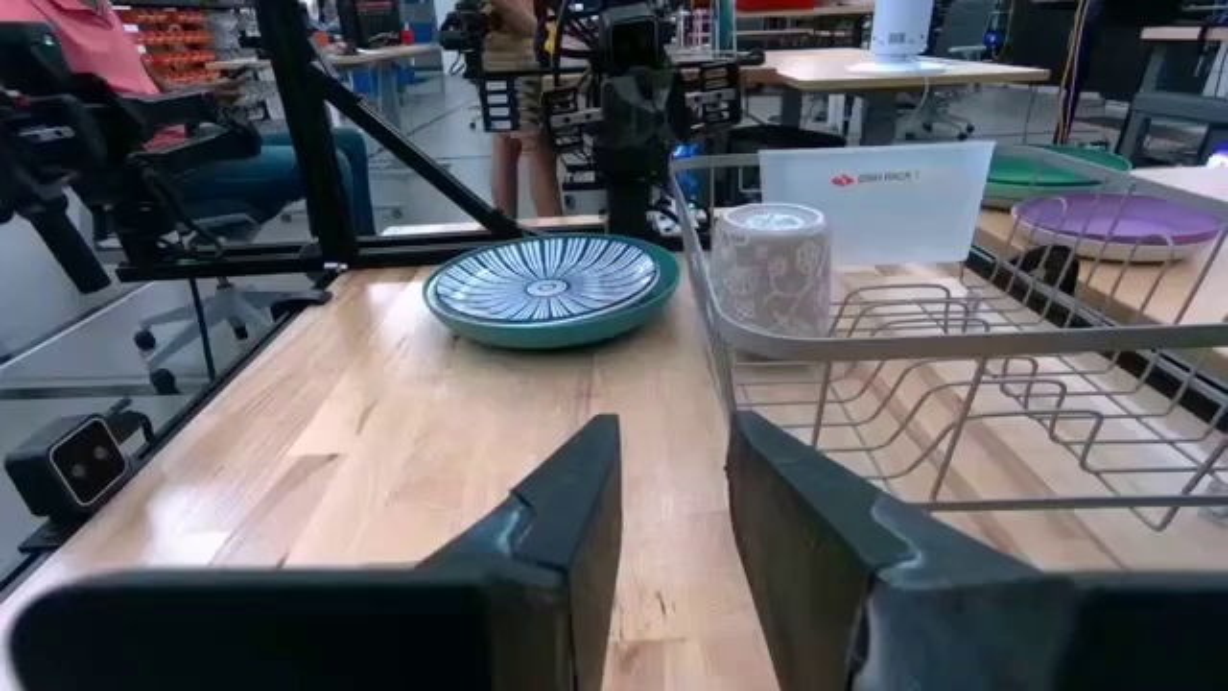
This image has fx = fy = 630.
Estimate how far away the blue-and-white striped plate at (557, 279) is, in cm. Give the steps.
True size ≈ 21.6 cm
Opposite edges: (426, 289), (658, 272)
Size in pixels = √((658 − 426)² + (289 − 272)²) = 233 px
Depth = focal length × true size ÷ size in pixels = 630 × 21.6 ÷ 233 = 58.4 cm
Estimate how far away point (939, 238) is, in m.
0.553
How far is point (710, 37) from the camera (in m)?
2.678
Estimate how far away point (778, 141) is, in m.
2.570
